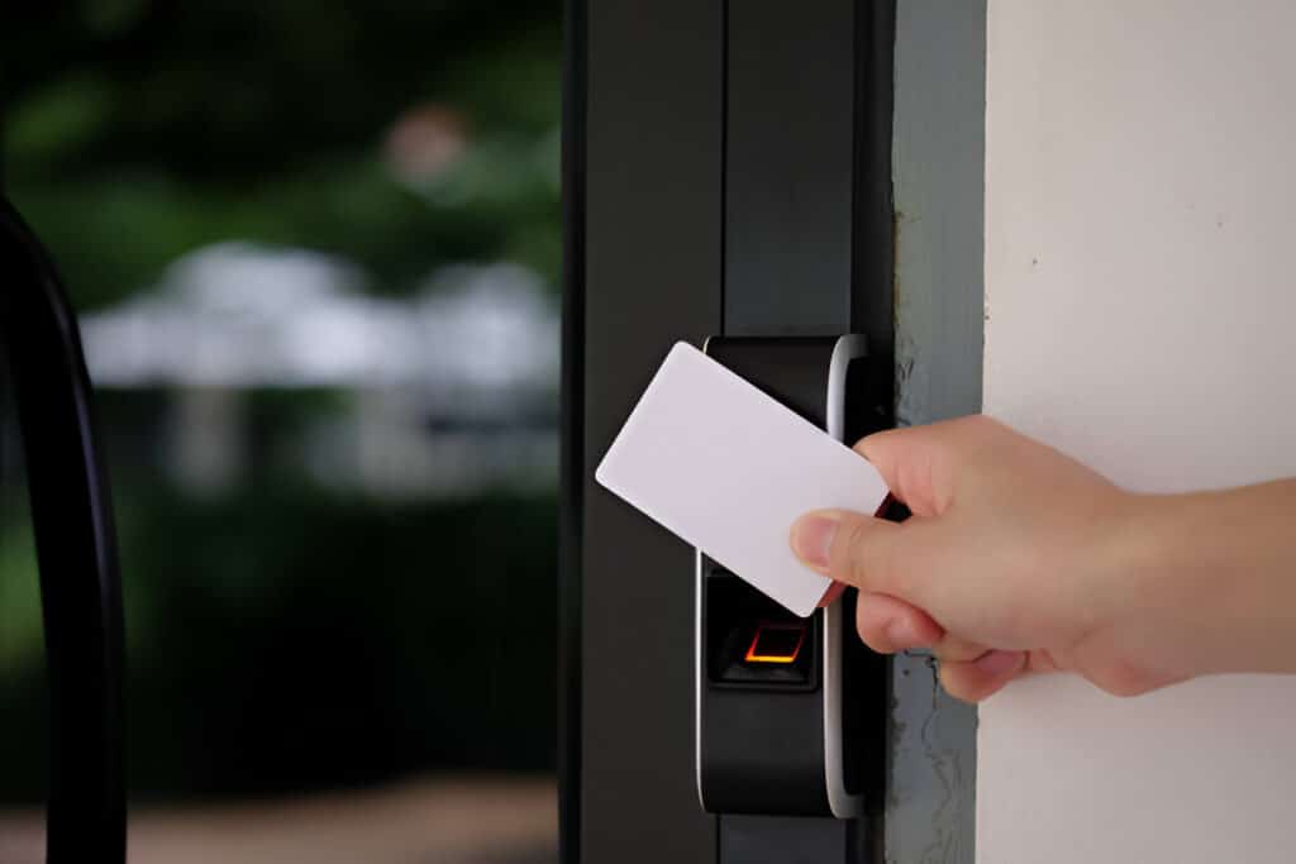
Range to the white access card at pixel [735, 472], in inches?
25.1 in
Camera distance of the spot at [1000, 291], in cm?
68.8 cm
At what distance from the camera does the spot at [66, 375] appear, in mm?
675 mm
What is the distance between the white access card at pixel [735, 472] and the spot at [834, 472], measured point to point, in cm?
3.4 cm
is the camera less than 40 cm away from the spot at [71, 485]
no
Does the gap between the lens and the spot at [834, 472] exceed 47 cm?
yes
